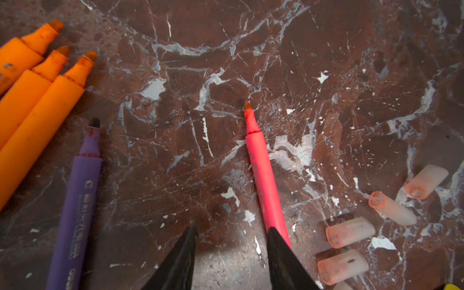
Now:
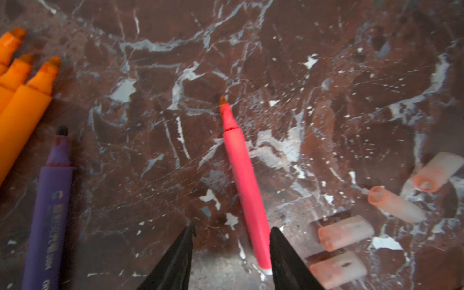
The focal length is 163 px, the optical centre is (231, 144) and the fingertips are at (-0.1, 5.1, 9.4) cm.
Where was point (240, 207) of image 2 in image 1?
[257, 205]
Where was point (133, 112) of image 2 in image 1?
[162, 110]
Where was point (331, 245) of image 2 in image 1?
[338, 242]
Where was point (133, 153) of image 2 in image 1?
[160, 148]
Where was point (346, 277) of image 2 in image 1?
[351, 272]
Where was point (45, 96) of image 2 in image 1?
[80, 88]
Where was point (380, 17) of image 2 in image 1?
[381, 44]
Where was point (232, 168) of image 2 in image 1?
[252, 168]
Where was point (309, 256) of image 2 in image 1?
[318, 252]
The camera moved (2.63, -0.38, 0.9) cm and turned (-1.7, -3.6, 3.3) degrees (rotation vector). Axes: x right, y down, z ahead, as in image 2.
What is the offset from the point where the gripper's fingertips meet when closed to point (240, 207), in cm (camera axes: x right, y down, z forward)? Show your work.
Same point in image 1: (257, 205)
Lens distortion: small
With the camera's turn undone = (257, 205) rotated by (1.7, 3.6, -3.3) degrees = (271, 198)
Disparity in x = 271 - 240 = 31 px
Pixels from centre = 271 - 231 = 40 px
Depth = (focal length * move right - pixels from centre * move ahead) / disparity = (163 * 2.63 - 40 * 0.9) / 31 = (428.69 - 36) / 31 = 392.69 / 31 = 12.7 cm
Right of the camera ~ 0.7 cm
Down from the camera ~ 4.6 cm
Offset = (right, down, depth) - fingertips = (0.7, 4.6, 12.7) - (-0.1, 5.1, 9.4) = (0.8, -0.5, 3.3) cm
Is that point where the fingertips would close? no
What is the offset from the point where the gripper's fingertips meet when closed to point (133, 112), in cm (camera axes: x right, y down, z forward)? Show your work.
Same point in image 1: (162, 110)
Lens distortion: small
With the camera's turn undone = (162, 110) rotated by (1.7, 3.6, -3.3) degrees = (171, 109)
Disparity in x = 171 - 133 = 38 px
Pixels from centre = 171 - 231 = -60 px
Depth = (focal length * move right - pixels from centre * move ahead) / disparity = (163 * 2.63 - (-60) * 0.9) / 38 = (428.69 - (-54)) / 38 = 482.69 / 38 = 12.7 cm
Right of the camera ~ -7.6 cm
Down from the camera ~ -2.3 cm
Offset = (right, down, depth) - fingertips = (-7.6, -2.3, 12.7) - (-0.1, 5.1, 9.4) = (-7.5, -7.4, 3.3) cm
Is that point where the fingertips would close? no
